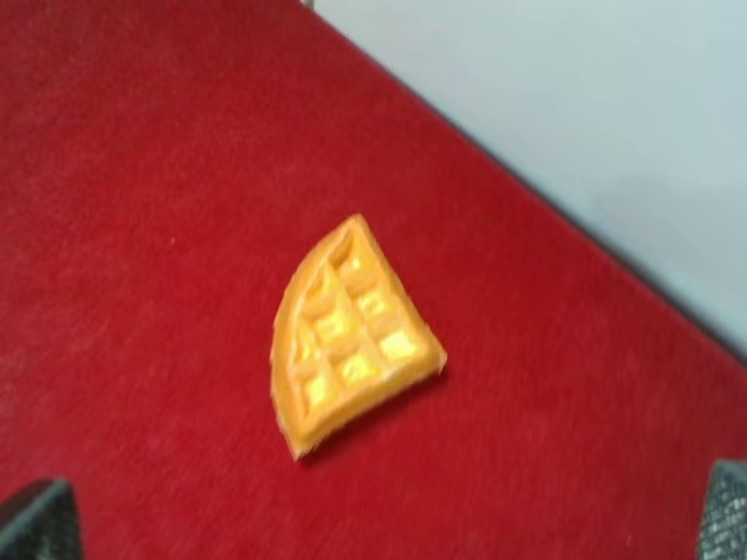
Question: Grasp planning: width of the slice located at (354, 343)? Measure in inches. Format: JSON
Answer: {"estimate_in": 2.8}

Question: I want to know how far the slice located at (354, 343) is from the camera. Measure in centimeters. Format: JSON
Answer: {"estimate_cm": 36.6}

